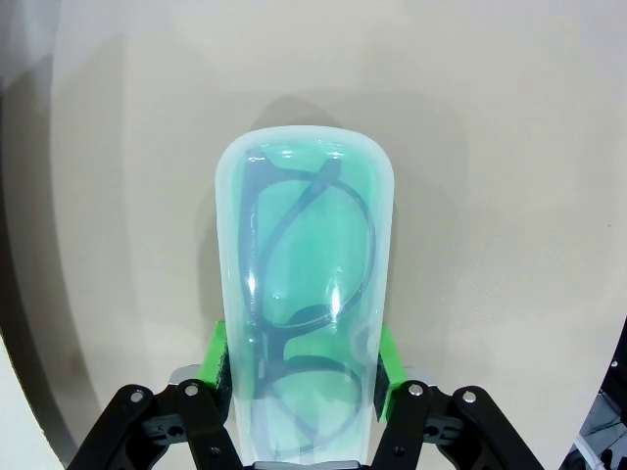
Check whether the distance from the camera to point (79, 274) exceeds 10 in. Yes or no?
no
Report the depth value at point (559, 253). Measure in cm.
14.9
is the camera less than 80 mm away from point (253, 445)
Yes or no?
no
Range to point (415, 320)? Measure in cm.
15.8
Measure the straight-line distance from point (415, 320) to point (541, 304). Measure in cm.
7.2
